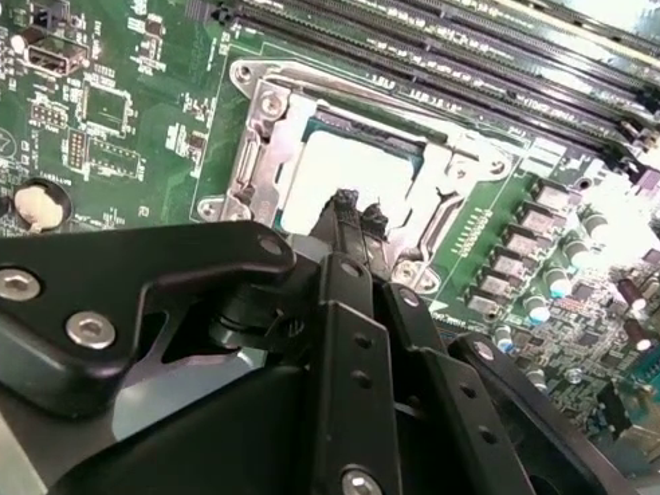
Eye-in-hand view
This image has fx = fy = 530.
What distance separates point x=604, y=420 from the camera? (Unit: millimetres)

249 mm

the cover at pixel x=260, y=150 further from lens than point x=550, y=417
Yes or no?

yes

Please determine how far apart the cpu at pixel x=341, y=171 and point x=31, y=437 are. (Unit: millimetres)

141 mm

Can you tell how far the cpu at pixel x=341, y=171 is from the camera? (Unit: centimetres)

18.9 cm

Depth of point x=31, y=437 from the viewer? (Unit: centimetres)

6.4 cm

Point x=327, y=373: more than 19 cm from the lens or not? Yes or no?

no

